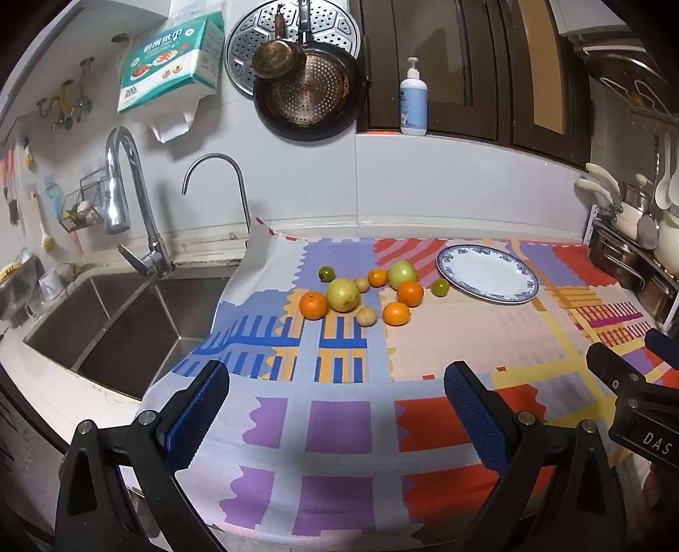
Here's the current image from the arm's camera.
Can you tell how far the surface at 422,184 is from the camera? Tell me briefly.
The estimated depth of the surface at 422,184 from the camera is 522 millimetres.
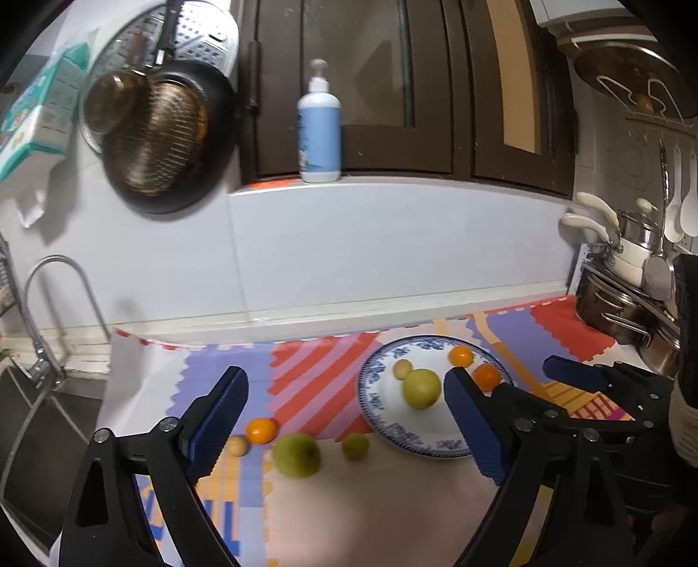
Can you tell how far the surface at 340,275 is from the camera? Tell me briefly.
The estimated depth of the surface at 340,275 from the camera is 408 millimetres.
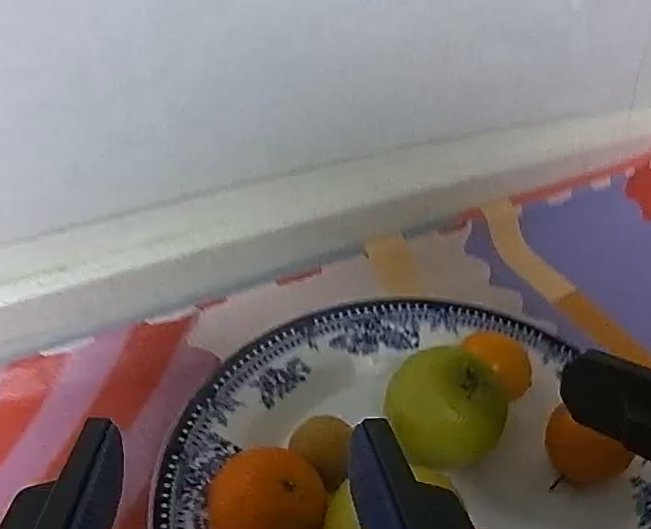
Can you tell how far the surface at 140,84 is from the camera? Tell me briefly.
The estimated depth of the surface at 140,84 from the camera is 234 millimetres.
